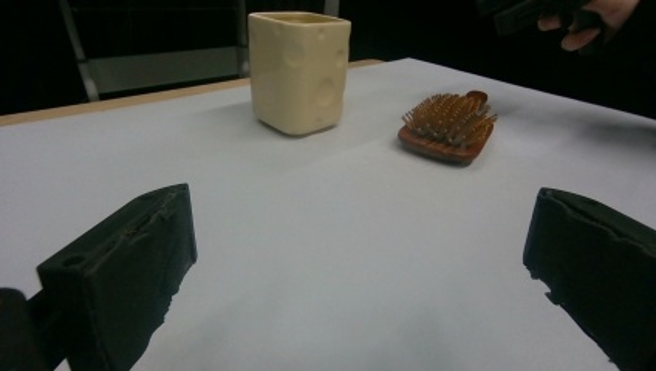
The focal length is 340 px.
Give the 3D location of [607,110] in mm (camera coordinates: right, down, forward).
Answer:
(431, -117, 514)

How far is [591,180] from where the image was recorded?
32.3 centimetres

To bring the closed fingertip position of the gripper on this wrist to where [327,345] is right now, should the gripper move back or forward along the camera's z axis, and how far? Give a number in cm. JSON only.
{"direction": "forward", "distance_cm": 4.9}

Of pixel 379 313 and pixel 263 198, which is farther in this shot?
pixel 263 198

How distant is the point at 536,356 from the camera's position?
0.542 feet

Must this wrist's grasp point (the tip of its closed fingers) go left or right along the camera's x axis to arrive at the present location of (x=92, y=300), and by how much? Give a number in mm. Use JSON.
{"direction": "left", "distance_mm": 48}

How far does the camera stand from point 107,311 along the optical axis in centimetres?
5.8

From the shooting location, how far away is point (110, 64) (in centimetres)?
146.8

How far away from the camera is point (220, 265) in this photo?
0.202m

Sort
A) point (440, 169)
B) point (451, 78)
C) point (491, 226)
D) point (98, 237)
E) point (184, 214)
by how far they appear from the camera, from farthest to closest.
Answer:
point (451, 78), point (440, 169), point (491, 226), point (184, 214), point (98, 237)

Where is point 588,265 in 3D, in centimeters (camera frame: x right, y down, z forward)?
(5.5, 1.7, 7.0)

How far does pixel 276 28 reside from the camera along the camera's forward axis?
30.3 cm

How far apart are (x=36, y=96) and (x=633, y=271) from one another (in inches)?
74.66

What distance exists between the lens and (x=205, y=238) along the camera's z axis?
0.219 metres

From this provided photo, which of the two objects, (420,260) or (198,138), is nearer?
(420,260)

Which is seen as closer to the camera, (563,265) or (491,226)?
(563,265)

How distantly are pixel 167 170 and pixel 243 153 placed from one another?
6.9cm

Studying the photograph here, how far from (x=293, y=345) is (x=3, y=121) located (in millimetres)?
435

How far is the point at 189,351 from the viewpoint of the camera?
0.156 m

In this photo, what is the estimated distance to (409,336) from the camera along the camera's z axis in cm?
17.0

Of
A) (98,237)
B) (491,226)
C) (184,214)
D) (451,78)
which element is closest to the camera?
(98,237)

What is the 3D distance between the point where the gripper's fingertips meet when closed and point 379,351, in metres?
0.089

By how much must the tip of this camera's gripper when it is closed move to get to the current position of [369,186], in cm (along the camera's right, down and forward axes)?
(2.5, -0.7, 17.4)

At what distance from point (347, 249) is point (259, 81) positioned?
21.6 cm

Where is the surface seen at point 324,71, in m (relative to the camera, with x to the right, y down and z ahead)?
(-0.004, -0.113, 0.332)

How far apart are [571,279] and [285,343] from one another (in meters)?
0.128
